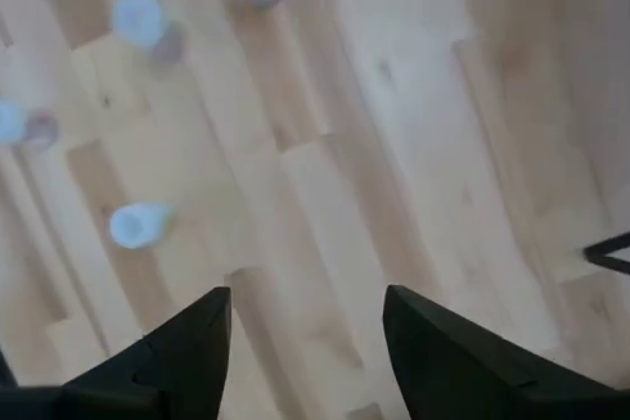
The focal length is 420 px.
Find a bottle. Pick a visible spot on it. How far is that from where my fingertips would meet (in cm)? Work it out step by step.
Where the fingertips would meet: pixel (310, 306), depth ≈ 10.9 cm
Bottle: pixel (3, 123), depth ≈ 30.9 cm
Ahead = object depth − fingertip depth = 30.9 − 10.9 = 20.0 cm
Right of the fingertips ≈ -21.0 cm
Down from the fingertips ≈ -10.2 cm
Total distance = √(ahead² + right² + down²) = √(20.0² + (-21.0)² + (-10.2)²) = 30.7 cm
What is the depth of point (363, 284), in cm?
36.2
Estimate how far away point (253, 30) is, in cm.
33.9
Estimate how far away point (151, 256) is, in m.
0.375
